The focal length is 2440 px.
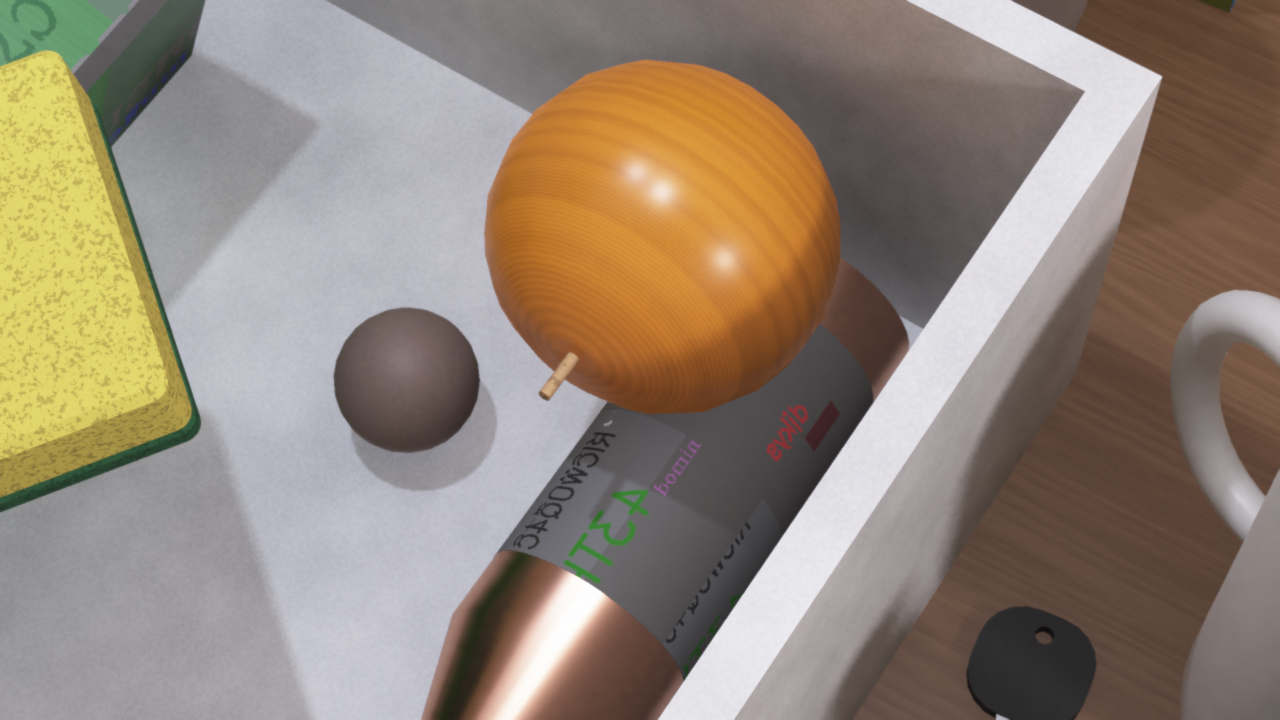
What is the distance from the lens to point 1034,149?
0.47 meters

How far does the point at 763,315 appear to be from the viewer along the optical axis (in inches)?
17.76

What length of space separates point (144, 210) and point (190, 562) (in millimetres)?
91

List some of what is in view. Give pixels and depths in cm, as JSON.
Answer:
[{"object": "ball", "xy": [406, 380], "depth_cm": 51.8}]

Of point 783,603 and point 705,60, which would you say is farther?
point 705,60

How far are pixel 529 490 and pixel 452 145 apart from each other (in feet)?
0.30

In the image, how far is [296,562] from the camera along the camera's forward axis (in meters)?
0.53

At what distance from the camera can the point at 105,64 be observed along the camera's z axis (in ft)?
1.69

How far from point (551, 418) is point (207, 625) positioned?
8.8cm

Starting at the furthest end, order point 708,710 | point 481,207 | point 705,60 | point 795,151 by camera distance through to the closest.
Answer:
point 481,207 > point 705,60 > point 795,151 > point 708,710

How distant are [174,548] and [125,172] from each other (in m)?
0.10

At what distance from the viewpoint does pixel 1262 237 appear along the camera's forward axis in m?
0.57

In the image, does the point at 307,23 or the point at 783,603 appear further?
the point at 307,23

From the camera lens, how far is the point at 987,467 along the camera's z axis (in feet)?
1.65

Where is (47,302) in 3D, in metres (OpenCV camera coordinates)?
(-0.104, -0.010, 0.429)

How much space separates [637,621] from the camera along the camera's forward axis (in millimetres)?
478

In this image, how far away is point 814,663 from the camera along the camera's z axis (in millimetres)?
434

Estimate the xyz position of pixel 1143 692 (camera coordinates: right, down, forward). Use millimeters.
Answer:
(106, 70, 517)
